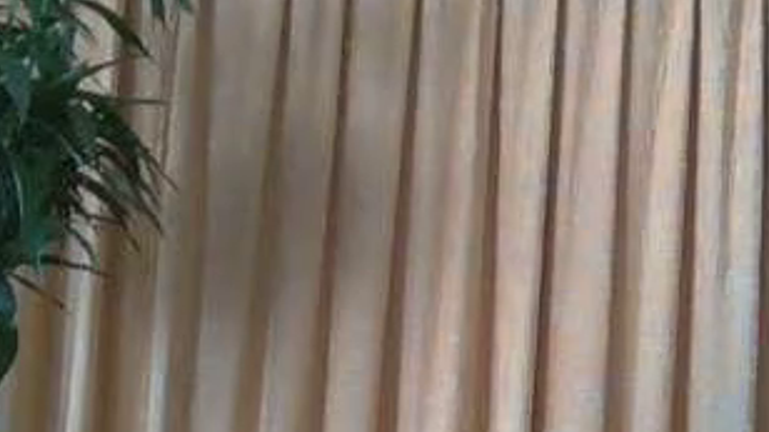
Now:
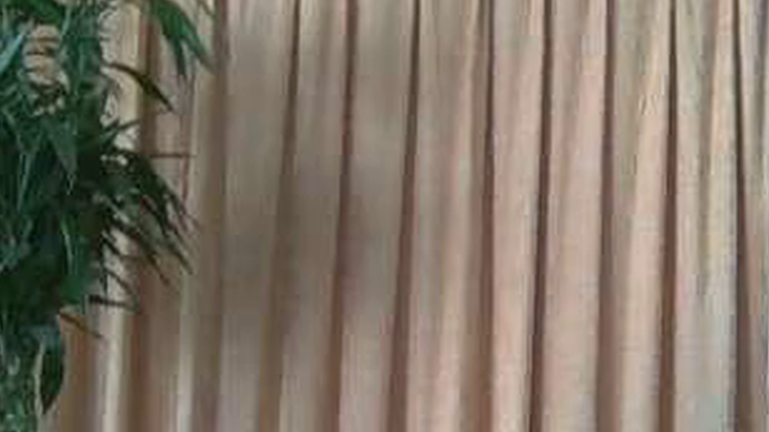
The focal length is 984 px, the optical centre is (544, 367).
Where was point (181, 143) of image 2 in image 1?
[159, 95]
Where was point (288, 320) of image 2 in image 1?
[272, 295]
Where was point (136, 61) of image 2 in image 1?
[113, 5]
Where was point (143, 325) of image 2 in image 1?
[115, 296]
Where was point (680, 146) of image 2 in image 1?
[703, 117]
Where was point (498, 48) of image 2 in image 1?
[508, 7]
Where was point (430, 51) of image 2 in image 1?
[435, 7]
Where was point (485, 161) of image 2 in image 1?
[491, 128]
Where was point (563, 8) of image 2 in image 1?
out of view
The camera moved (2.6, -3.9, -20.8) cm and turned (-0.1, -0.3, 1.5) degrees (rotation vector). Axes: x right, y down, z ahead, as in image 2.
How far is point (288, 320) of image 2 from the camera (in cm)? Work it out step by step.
In image 1: (272, 295)
Lens distortion: small
Without the rotation = (272, 295) rotated by (0.1, 0.3, -1.5) degrees = (276, 300)
Disparity in y = 300 - 320 = -20 px
Pixels from centre = 300 - 367 = -67 px
Depth = (focal length × move down - pixels from centre × move ahead) / disparity = (984 × (-3.9) - (-67) × (-20.8)) / (-20) = (-3837.6 - 1393.6) / (-20) = -5231.2 / (-20) = 261.6 cm
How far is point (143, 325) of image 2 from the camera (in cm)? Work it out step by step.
In image 1: (115, 296)
Lens distortion: small
Without the rotation = (115, 296) rotated by (0.1, 0.3, -1.5) degrees = (119, 306)
Disparity in x = 119 - 143 = -24 px
Pixels from centre = 119 - 544 = -425 px
Depth = (focal length × move right - pixels from centre × move ahead) / disparity = (984 × 2.6 - (-425) × (-20.8)) / (-24) = (2558.4 - 8840) / (-24) = -6281.6 / (-24) = 261.7 cm
